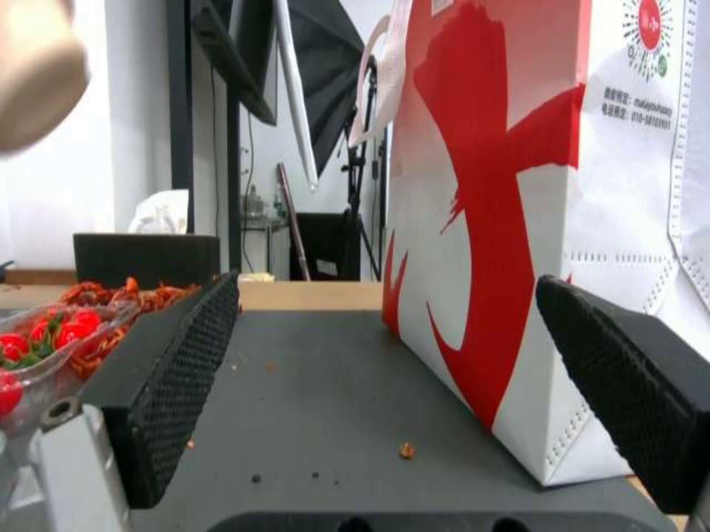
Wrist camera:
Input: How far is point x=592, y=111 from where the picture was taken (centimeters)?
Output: about 16.8 cm
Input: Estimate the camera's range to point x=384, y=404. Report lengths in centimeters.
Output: about 28.9 cm
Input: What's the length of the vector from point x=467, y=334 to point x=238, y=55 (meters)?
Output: about 0.917 m
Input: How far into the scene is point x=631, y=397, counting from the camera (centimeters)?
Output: about 8.1 cm
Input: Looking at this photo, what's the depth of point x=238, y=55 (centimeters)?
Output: about 94.8 cm
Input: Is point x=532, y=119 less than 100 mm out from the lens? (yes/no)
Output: no
